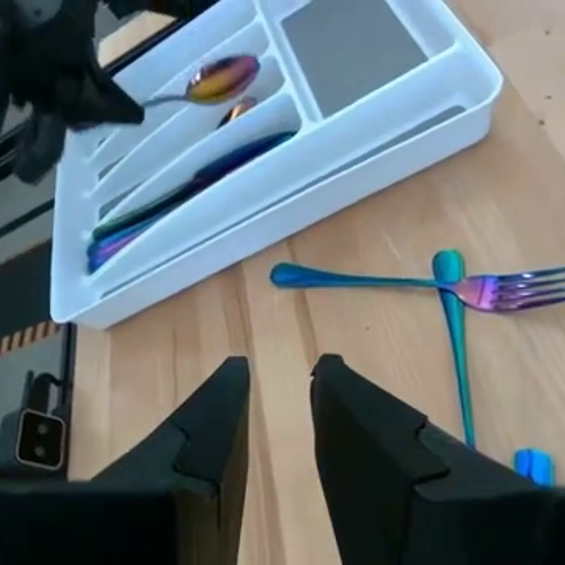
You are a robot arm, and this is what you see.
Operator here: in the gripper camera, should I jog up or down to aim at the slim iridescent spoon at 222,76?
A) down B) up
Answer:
B
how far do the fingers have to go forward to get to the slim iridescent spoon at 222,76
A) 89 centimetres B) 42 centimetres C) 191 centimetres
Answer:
B
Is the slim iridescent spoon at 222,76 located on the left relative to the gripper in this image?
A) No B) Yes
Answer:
B
